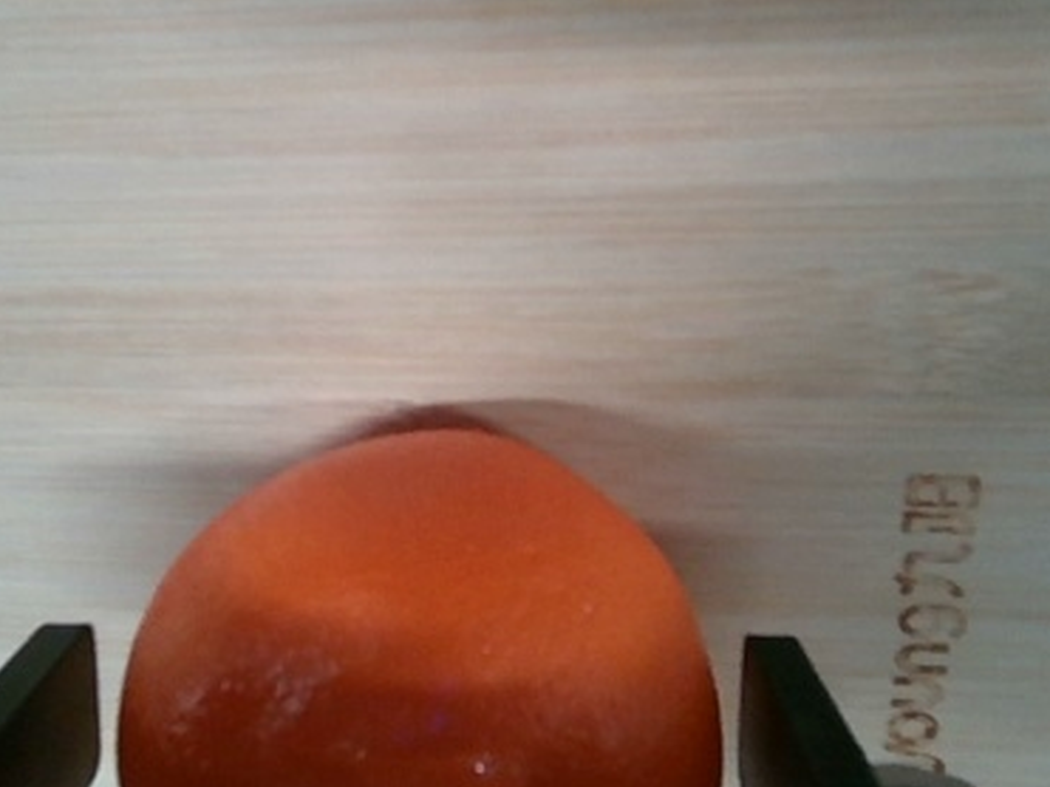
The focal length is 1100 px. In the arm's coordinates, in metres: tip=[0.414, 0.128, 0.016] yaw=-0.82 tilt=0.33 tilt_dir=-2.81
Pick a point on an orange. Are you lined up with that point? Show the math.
Orange: pixel (420, 678)
Where the gripper would land: (435, 640)
Offset right in the image ≈ 0.008 m
Offset up in the image ≈ 0.036 m, ignoring height (the point only appears below the landing spot because of the viewpoint)
Image right, in the arm's axes = (cos(yaw), sin(yaw)) = (cos(-0.82), sin(-0.82)) = (0.682, -0.731)
Image up, in the arm's axes = (-sin(yaw), cos(yaw)) = (0.731, 0.682)
Move = offset right × image right + offset up × image up = 0.008 × (0.682, -0.731) + 0.036 × (0.731, 0.682) = (0.032, 0.019) m
Goal = tip + move = (0.414, 0.128) + (0.032, 0.019) = (0.446, 0.147) m
Length of the move = √(0.032² + 0.019²) = 0.037 m
Lined up (within 0.02 m)? 0.037 ≥ 0.02, so no
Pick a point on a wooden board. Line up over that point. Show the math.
Wooden board: pixel (428, 100)
Where the gripper would land: (435, 640)
Offset right in the image ≈ 0.003 m
Offset up in the image ≈ 0.088 m
Image right, in the arm's axes = (cos(yaw), sin(yaw)) = (cos(-0.82), sin(-0.82)) = (0.682, -0.731)
Image up, in the arm's axes = (-sin(yaw), cos(yaw)) = (0.731, 0.682)
Move = offset right × image right + offset up × image up = 0.003 × (0.682, -0.731) + 0.088 × (0.731, 0.682) = (0.066, 0.058) m
Goal = tip + move = (0.414, 0.128) + (0.066, 0.058) = (0.480, 0.186) m
Length of the move = √(0.066² + 0.058²) = 0.088 m
Lined up before moving (within 0.02 m)? 0.088 ≥ 0.02, so no
